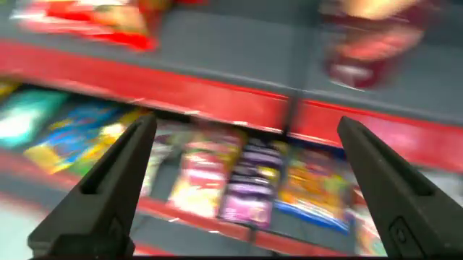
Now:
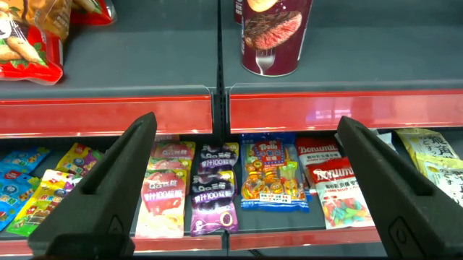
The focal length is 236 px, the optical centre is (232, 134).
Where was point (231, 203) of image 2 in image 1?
[268, 201]
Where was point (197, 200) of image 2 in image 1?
[235, 188]
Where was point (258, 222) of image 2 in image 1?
[289, 227]
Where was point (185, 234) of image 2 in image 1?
[216, 216]
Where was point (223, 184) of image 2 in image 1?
[265, 180]
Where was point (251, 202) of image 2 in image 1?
[288, 206]
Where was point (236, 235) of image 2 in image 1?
[264, 233]
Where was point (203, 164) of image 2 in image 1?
[250, 155]
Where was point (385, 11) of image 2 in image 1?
out of view
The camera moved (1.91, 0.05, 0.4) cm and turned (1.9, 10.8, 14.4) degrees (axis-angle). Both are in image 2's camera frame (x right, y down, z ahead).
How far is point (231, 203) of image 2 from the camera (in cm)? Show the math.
Same point in image 1: (268, 201)
Lens distortion: small
With the camera's turn undone = (268, 201) rotated by (-1.9, -10.8, -14.4) degrees = (240, 203)
Disparity in x = 240 − 231 = 9 px, too small to triangulate
Depth by eye ≈ 55.4 cm
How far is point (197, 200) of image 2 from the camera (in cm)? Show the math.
Same point in image 1: (235, 188)
Lens distortion: small
With the camera's turn undone = (235, 188) rotated by (-1.9, -10.8, -14.4) degrees = (205, 200)
Disparity in x = 205 − 197 = 8 px, too small to triangulate
Depth by eye ≈ 56.1 cm
